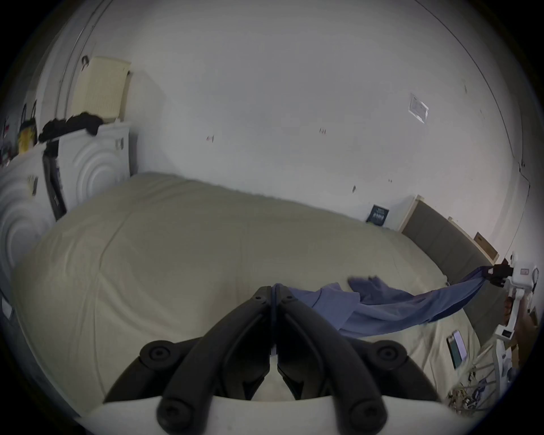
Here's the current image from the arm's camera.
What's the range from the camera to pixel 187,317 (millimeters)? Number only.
262
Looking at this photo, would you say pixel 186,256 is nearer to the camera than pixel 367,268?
Yes
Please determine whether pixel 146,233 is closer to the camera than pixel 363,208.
Yes
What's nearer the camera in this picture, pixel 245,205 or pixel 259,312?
pixel 259,312
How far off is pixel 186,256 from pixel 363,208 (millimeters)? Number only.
1139
